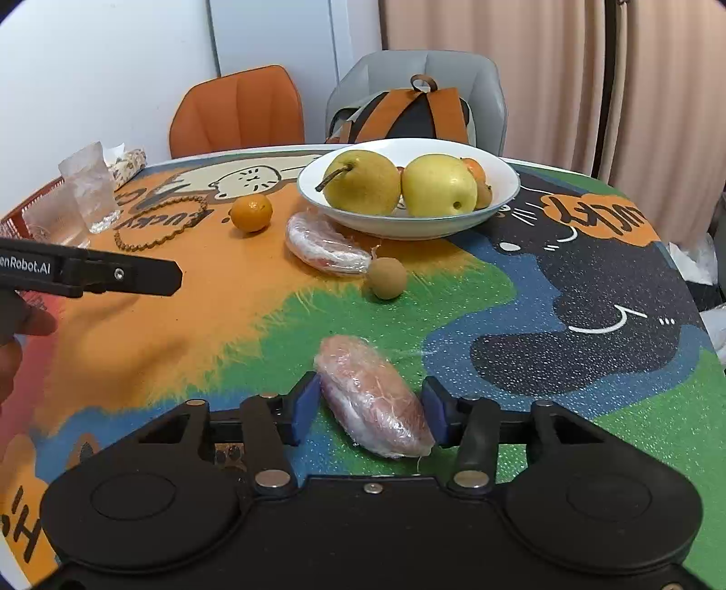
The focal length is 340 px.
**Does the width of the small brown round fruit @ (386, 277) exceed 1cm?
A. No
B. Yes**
B

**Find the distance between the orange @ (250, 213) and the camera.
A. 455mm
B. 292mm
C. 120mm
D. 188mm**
B

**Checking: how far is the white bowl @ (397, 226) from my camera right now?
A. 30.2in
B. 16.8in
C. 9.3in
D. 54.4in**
C

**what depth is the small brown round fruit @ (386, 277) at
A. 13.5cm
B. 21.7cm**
B

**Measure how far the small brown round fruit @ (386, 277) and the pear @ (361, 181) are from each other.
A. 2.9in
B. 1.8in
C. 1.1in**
A

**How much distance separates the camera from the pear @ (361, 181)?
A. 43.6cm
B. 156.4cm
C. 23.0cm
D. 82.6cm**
C

